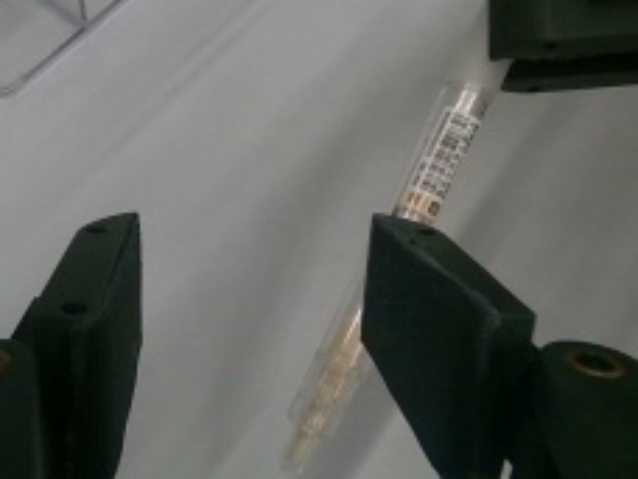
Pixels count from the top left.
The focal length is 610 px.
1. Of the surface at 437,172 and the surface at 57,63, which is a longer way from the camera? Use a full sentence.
Between the surface at 57,63 and the surface at 437,172, the one that lies farther from the camera is the surface at 57,63.
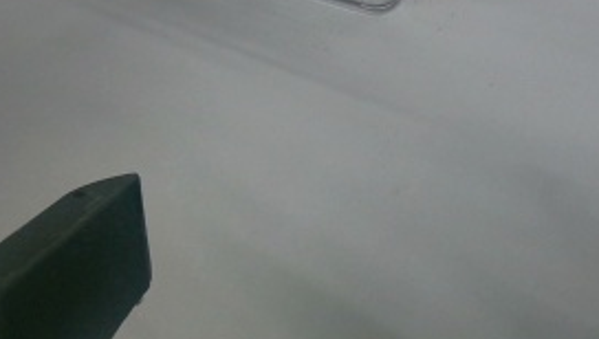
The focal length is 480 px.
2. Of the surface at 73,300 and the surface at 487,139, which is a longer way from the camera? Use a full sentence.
Between the surface at 487,139 and the surface at 73,300, the one that lies farther from the camera is the surface at 487,139.
